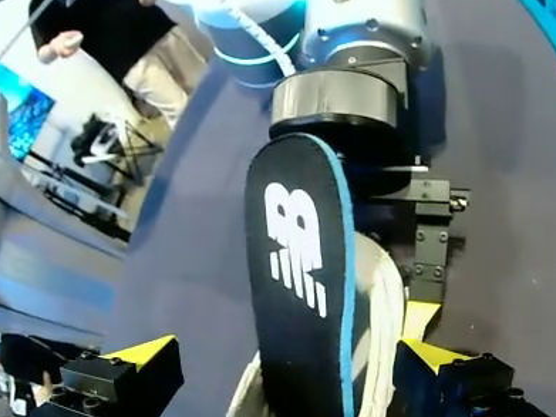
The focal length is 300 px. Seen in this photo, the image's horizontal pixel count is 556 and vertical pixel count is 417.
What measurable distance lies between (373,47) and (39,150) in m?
2.89

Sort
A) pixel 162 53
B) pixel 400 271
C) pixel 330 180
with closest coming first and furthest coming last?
1. pixel 330 180
2. pixel 400 271
3. pixel 162 53

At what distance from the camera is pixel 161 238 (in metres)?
0.41

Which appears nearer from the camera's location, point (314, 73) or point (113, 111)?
point (314, 73)

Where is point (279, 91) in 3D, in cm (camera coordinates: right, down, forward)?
(0.0, -5.7, 13.8)

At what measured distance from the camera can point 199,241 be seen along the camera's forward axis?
36.4cm

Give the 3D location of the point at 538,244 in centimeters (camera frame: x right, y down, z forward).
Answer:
(20.2, 2.3, 16.7)

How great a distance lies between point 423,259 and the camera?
0.524ft

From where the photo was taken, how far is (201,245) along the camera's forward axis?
0.36 meters

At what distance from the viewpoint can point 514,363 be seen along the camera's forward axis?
0.14 metres

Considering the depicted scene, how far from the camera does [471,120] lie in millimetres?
243

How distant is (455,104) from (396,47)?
14.0 centimetres

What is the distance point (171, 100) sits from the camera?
43.63 inches

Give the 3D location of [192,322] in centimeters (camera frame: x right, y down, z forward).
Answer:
(-9.8, 12.7, 31.3)

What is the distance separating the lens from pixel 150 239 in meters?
0.43

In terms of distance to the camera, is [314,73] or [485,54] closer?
[314,73]

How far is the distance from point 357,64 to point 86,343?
0.91 meters

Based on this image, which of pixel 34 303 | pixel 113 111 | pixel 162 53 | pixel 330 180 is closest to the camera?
pixel 330 180

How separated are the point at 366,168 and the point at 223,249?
211 millimetres

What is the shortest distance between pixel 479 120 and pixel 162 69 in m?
1.21

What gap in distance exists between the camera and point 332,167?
112 mm

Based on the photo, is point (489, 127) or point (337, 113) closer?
point (337, 113)

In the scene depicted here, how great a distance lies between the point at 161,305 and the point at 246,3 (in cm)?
35.0
